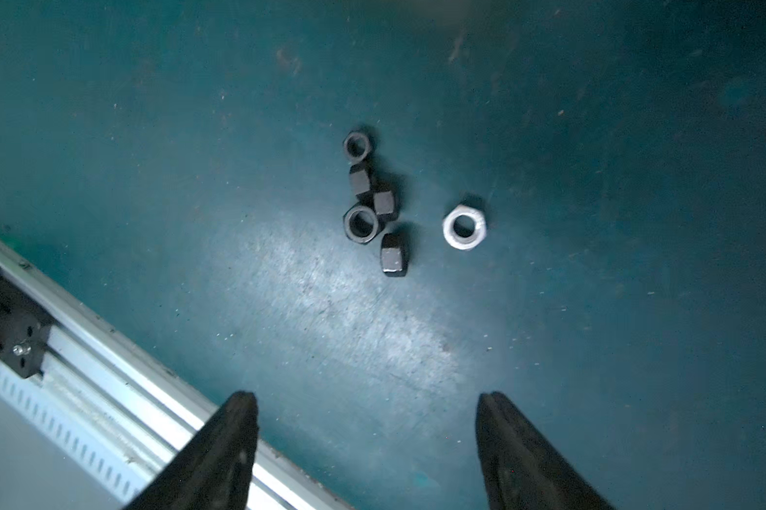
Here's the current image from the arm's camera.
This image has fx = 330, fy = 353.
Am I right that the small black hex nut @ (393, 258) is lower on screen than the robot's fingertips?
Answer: No.
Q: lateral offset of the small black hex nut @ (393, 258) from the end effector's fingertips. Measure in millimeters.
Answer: For the small black hex nut @ (393, 258): 22 mm to the right.
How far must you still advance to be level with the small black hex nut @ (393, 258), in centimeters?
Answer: Looks like 11.3 cm.
